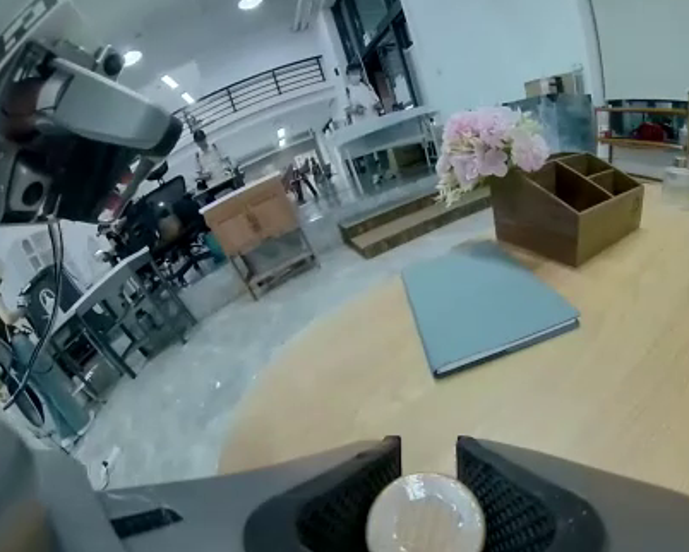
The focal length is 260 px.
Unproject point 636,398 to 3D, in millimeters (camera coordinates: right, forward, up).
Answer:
(193, 88, -81)

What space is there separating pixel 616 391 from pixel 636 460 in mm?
54

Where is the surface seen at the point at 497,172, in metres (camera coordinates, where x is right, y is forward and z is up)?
(0.178, 0.271, 0.135)

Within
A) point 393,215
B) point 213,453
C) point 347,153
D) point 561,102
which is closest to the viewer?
point 213,453

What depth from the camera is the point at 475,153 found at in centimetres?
28.1

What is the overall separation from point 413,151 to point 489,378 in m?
4.43

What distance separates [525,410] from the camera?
0.13m

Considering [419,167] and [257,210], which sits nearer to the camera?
[257,210]

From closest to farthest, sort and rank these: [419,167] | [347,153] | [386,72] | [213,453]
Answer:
[213,453] < [347,153] < [419,167] < [386,72]

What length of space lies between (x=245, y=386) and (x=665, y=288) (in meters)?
1.53

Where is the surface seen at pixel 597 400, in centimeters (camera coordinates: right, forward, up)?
(16.8, 10.7, -8.4)

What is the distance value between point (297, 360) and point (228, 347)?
1649 millimetres

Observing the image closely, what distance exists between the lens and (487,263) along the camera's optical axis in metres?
0.30

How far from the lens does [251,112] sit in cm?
670.1

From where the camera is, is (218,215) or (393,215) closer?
(218,215)

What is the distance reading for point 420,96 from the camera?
3971 mm

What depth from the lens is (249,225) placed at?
1948 millimetres

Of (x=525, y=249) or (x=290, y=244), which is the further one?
(x=290, y=244)

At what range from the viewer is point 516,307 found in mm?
210

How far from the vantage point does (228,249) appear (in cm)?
197.6

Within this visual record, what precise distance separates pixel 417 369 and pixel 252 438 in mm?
182

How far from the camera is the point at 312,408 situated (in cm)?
23.8

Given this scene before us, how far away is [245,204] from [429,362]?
1.96m
